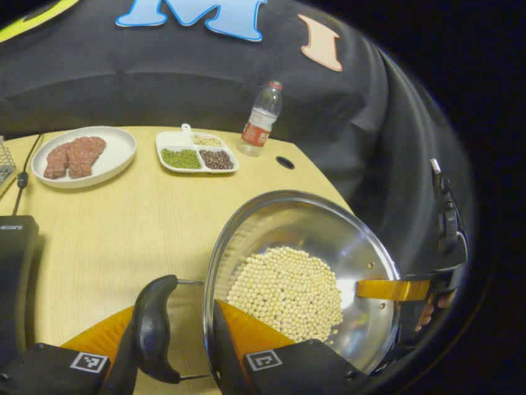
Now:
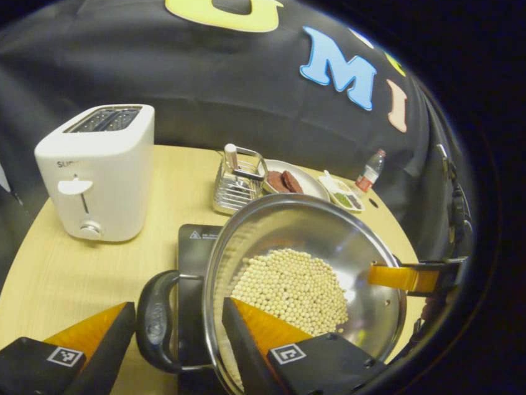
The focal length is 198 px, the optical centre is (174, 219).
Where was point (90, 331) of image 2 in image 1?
on the gripper
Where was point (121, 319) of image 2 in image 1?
on the gripper
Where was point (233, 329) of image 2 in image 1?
on the gripper
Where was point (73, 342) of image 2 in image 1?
on the gripper
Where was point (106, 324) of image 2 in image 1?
on the gripper
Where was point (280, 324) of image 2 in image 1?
on the gripper
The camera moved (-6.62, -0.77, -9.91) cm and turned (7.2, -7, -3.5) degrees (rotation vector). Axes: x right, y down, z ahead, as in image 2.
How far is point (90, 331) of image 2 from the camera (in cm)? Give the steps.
In image 1: it moves with the camera, so can't triangulate
Depth ≈ 9.1 cm
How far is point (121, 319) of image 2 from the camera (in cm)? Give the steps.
In image 1: it moves with the camera, so can't triangulate
Depth ≈ 11.1 cm
